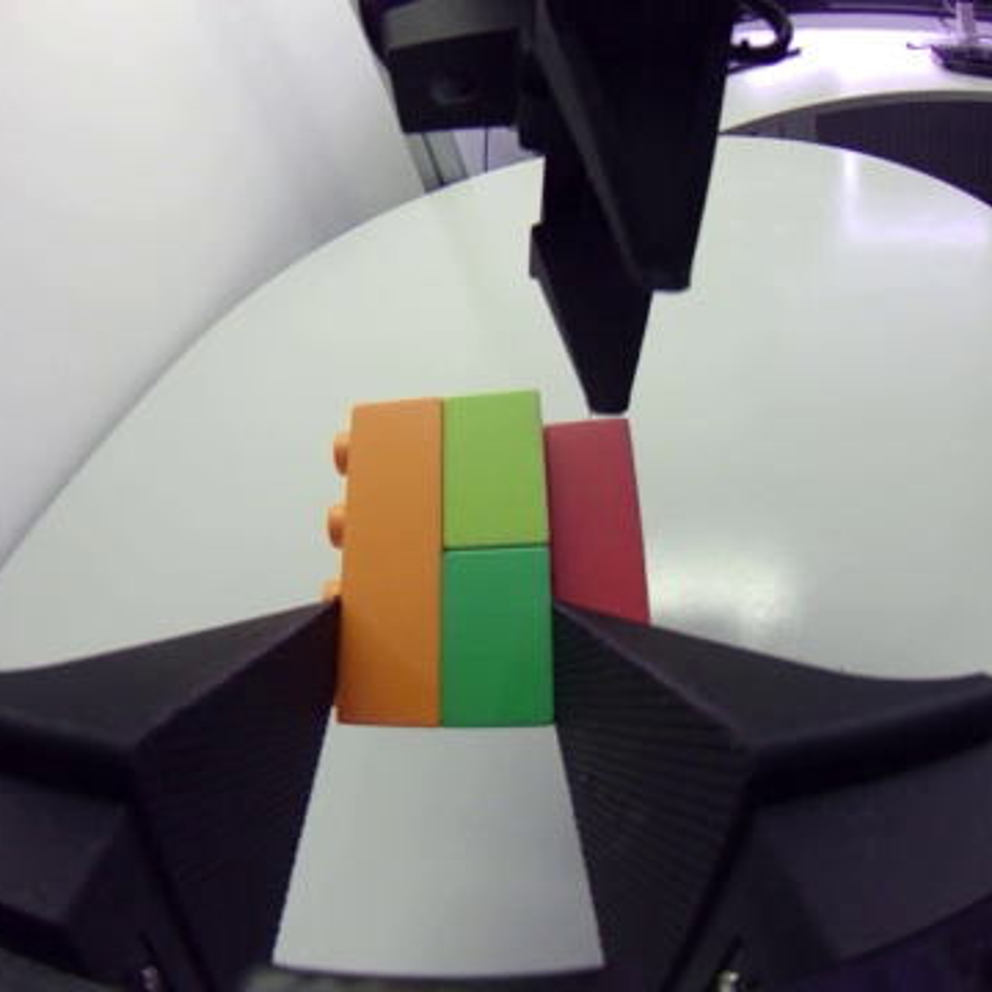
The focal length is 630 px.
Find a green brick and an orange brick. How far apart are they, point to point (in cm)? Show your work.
Green brick: at (500, 577), depth ~ 10.3 cm
Orange brick: at (389, 643), depth ~ 10.0 cm
Gap in the image plane ~ 2.1 cm
Depth gap = 10.3 - 10.0 = 0.3 cm
Distance = sqrt(gap in the image plane**2 + depth gap**2) = sqrt(2.1**2 + 0.3**2) = 2.1 cm
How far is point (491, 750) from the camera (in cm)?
25.5
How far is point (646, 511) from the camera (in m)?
0.325
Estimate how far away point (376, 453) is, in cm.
11.6
